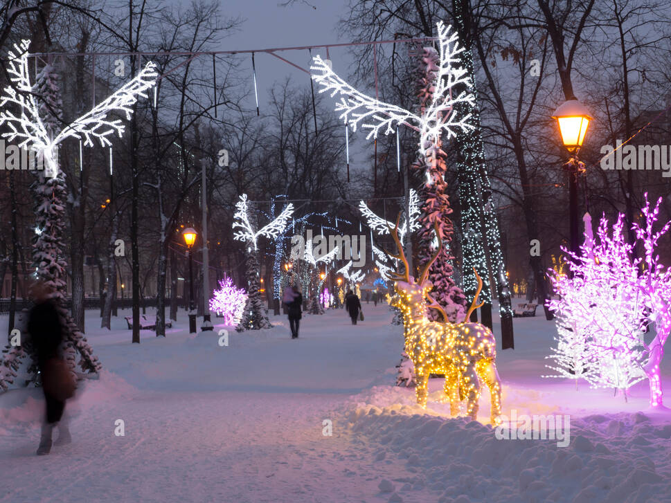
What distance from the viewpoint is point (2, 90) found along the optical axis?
1756 centimetres

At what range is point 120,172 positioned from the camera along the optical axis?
35562mm

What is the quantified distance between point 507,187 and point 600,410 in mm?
23095

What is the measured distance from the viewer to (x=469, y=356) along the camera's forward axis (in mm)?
9100

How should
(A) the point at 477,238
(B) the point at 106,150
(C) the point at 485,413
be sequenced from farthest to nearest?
(B) the point at 106,150, (A) the point at 477,238, (C) the point at 485,413

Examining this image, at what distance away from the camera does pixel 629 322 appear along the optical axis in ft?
34.5

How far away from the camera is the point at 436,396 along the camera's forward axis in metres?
11.8

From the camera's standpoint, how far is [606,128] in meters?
28.4

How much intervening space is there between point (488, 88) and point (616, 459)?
21.1 m

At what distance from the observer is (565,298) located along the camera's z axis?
11393 millimetres

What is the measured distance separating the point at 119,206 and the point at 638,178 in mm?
32942

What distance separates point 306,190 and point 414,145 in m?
30.5

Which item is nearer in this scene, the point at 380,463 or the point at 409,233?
the point at 380,463

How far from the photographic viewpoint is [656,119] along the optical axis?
17244 millimetres

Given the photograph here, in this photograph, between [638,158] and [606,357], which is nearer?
[606,357]

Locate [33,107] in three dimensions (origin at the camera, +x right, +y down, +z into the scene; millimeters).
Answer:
(-5517, -2626, 12567)

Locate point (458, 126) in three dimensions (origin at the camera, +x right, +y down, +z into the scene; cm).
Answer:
(311, -314, 1747)

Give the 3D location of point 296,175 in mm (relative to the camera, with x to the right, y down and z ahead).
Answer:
(-2907, -5579, 50574)

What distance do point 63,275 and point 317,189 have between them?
41846 millimetres

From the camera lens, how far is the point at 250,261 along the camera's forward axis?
32.8 meters

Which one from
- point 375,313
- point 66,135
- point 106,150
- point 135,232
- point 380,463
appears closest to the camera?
point 380,463

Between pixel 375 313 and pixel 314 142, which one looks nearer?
pixel 314 142

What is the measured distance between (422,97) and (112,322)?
35.3m
